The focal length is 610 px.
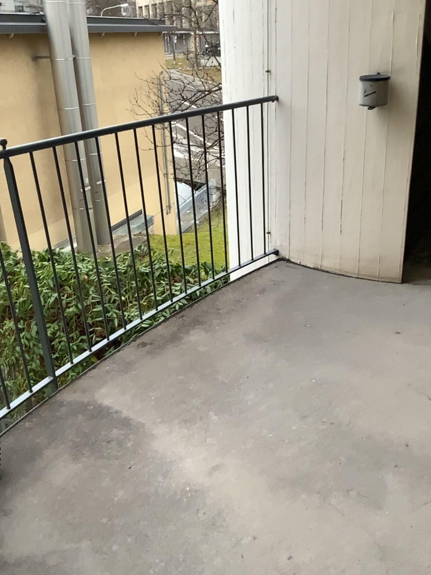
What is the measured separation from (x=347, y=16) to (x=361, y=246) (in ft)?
4.14

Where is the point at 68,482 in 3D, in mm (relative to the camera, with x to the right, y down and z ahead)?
(-495, 655, 2063)

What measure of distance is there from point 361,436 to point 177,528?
786 millimetres

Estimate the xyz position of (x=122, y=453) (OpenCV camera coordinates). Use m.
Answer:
(-0.33, 0.60, 2.20)

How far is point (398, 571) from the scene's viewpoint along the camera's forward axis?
65.2 inches

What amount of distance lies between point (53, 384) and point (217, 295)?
122 centimetres

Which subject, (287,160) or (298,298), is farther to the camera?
(287,160)

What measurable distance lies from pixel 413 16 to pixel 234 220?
5.59 feet

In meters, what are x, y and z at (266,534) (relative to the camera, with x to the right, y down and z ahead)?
(0.15, 0.73, 1.81)

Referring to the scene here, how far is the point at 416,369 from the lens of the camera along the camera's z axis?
2.66m

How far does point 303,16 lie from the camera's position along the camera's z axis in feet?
11.0

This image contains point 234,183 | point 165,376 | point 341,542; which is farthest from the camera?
point 234,183

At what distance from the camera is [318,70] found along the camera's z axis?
11.2ft

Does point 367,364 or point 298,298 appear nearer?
point 367,364

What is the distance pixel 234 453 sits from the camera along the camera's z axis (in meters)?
2.17

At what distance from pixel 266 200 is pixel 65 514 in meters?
2.67

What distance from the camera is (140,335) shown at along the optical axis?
3.04 metres

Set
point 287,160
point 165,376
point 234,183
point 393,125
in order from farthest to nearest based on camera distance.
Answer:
point 234,183 > point 287,160 > point 393,125 > point 165,376

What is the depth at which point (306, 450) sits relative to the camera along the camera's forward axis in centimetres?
217

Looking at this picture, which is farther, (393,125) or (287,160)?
(287,160)

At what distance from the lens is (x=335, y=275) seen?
374 cm

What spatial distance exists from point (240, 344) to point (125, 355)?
0.55m

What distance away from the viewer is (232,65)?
3960 mm
